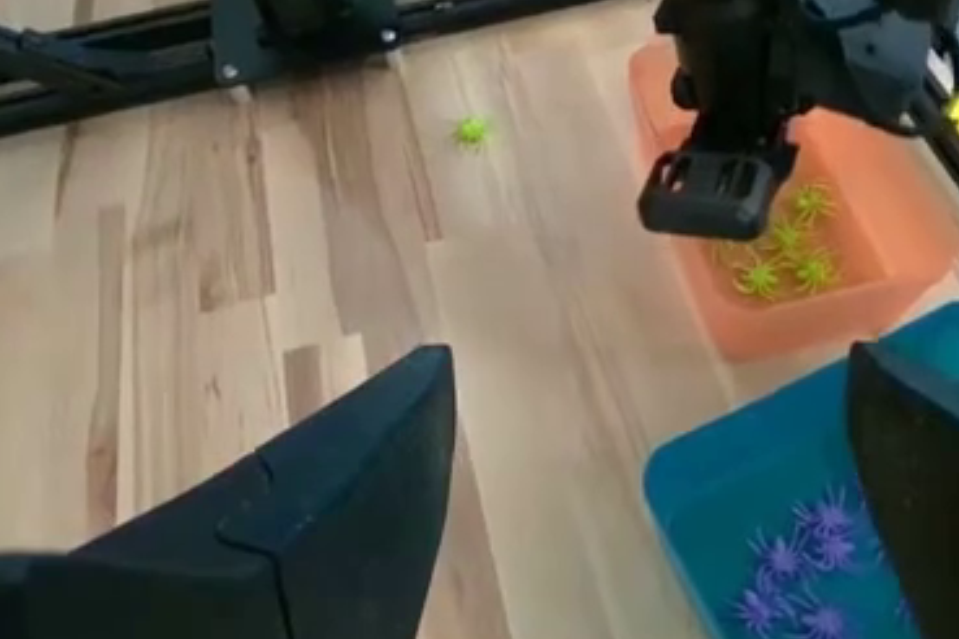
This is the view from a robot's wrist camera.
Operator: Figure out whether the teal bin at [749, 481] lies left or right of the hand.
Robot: right
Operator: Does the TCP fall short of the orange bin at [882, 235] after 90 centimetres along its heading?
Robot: no
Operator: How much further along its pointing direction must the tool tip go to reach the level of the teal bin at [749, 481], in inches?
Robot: 9.6 inches
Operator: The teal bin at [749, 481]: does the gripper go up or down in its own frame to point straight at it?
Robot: down
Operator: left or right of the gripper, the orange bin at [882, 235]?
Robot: right
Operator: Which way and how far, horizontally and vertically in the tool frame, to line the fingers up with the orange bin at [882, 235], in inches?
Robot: 6.4 inches to the right and 4.6 inches down
